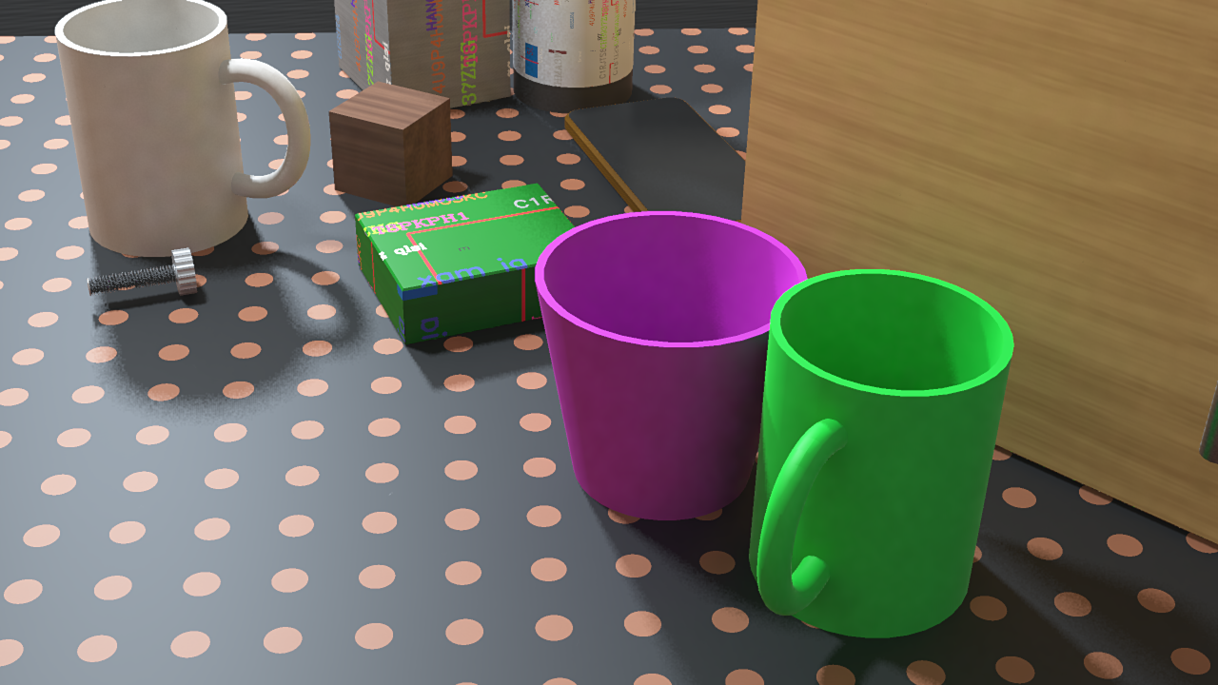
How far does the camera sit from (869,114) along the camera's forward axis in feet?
1.846

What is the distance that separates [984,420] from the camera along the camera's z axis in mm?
467

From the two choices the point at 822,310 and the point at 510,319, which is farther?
the point at 510,319

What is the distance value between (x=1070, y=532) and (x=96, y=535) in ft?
1.088

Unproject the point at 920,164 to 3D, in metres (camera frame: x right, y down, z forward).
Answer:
(0.109, -0.063, 0.556)

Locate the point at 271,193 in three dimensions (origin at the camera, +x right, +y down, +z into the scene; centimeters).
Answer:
(-14.9, -6.6, 69.8)

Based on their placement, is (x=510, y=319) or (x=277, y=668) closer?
(x=277, y=668)

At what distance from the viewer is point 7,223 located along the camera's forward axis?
0.716m

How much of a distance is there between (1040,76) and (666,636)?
0.710 feet

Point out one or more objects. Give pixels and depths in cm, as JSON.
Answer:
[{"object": "mug", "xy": [166, 125], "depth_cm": 66.3}]

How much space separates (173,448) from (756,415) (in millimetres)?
213

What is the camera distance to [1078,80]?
504mm

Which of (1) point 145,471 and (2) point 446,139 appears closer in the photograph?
(1) point 145,471

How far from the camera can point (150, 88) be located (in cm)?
65.2

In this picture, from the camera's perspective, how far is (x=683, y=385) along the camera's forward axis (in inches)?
19.82

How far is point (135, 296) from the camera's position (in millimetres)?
665

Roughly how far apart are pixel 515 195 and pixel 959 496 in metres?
0.284

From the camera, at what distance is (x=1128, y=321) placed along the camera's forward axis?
1.727 ft
